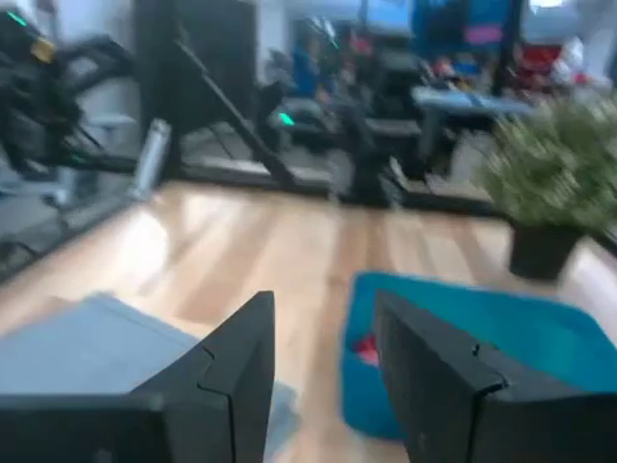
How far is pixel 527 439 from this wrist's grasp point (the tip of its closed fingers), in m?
0.064

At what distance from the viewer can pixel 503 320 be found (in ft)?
1.183

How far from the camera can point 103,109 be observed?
2732 millimetres

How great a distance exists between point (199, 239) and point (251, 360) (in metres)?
0.504

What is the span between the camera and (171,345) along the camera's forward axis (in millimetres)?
348

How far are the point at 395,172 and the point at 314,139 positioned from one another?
1.365 feet

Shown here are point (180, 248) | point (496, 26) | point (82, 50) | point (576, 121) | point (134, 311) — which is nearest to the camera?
point (134, 311)

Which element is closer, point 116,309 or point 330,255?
point 116,309

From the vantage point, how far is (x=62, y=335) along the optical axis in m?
0.344

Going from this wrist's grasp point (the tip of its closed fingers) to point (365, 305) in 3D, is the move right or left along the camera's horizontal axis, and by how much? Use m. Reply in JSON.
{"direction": "right", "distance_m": 0.045}

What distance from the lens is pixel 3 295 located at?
1.283 ft

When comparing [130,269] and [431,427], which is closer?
[431,427]

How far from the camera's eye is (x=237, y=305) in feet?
1.379

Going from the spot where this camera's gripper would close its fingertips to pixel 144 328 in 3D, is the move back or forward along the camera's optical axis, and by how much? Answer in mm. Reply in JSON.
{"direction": "forward", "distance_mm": 255}

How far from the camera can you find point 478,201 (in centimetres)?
78.0

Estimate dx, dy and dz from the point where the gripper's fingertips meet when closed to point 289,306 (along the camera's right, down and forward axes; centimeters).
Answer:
(-2.4, 5.8, 31.8)

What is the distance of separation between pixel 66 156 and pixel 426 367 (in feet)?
2.944

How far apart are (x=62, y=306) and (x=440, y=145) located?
1.549 ft

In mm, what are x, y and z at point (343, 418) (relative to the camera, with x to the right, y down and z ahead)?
(25, 133, 296)

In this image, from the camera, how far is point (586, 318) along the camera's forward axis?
336mm

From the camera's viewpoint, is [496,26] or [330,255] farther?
[496,26]

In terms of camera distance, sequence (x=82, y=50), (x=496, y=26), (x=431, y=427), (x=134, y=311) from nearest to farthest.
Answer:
(x=431, y=427) → (x=134, y=311) → (x=82, y=50) → (x=496, y=26)

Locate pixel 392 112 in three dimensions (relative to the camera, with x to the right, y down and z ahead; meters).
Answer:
(0.109, -0.155, 0.552)

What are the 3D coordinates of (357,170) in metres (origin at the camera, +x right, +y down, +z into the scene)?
(0.085, -0.106, 0.734)

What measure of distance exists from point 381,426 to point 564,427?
259 millimetres

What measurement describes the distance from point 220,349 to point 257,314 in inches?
0.71

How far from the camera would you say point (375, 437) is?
0.943ft
